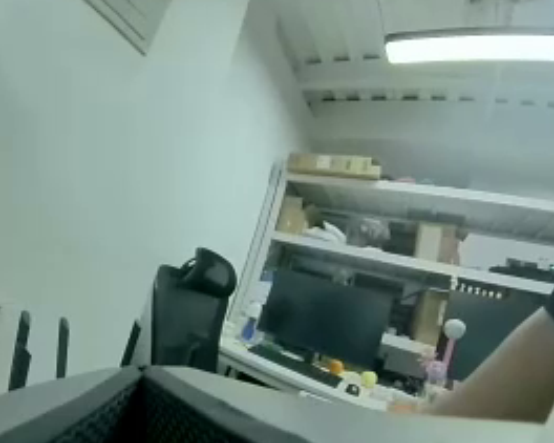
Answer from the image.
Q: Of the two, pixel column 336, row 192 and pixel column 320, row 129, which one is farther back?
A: Pixel column 320, row 129
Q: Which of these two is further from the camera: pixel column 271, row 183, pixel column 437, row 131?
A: Pixel column 437, row 131
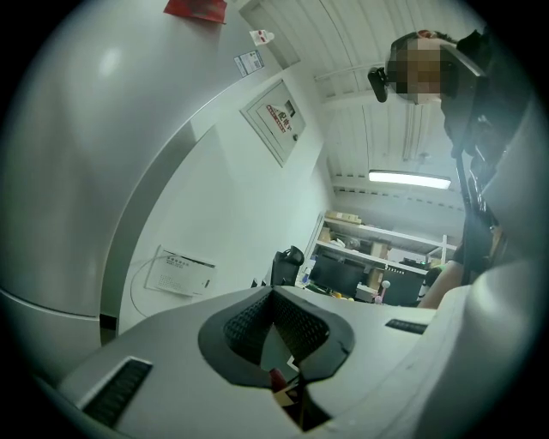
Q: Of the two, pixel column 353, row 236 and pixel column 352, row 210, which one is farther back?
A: Pixel column 352, row 210
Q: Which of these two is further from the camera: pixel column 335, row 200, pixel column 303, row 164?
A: Pixel column 335, row 200
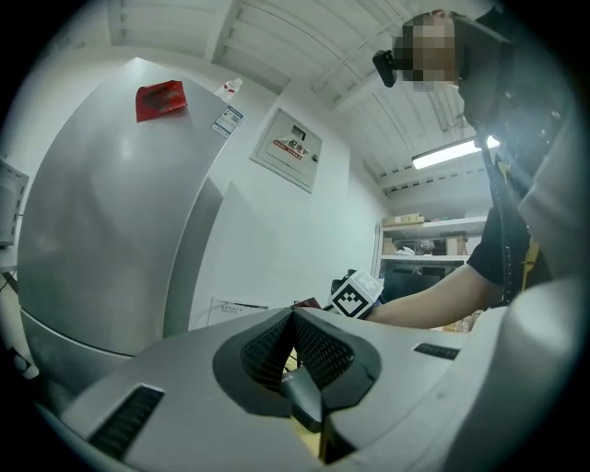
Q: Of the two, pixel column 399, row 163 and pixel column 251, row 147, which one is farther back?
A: Pixel column 399, row 163
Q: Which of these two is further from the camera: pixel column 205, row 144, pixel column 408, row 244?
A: Pixel column 408, row 244
